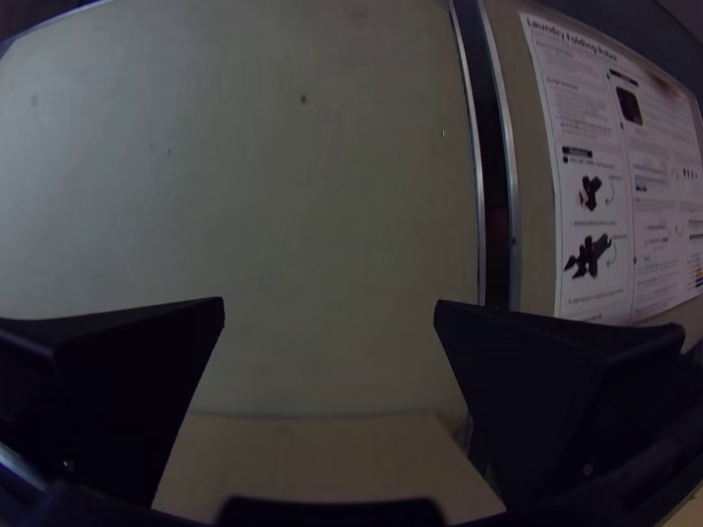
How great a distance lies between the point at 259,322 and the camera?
64.0 cm

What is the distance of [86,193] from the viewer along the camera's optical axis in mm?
579

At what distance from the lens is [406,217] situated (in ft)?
2.178

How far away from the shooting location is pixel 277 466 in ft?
1.551

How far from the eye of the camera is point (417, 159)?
662 millimetres

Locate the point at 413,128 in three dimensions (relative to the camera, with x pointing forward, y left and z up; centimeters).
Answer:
(65.9, -13.4, 28.2)

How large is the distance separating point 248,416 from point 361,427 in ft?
0.781

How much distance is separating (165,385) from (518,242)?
0.734 m

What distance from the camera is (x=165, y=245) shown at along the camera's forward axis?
2.005 ft

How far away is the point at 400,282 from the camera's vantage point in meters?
0.668

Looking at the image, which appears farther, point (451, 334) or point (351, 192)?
point (351, 192)

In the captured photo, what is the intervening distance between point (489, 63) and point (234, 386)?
941 mm

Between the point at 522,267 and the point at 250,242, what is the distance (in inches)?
23.00

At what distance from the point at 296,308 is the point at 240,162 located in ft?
1.022

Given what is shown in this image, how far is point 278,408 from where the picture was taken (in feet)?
2.137

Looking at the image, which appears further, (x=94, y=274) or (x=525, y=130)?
(x=525, y=130)

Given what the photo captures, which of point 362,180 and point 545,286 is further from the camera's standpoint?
point 545,286

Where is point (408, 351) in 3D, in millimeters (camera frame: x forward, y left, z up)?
(677, -119, -185)

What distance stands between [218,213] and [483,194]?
21.77 inches

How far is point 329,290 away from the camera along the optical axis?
65.2cm

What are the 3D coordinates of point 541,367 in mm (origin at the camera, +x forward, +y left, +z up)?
(61, -40, -23)
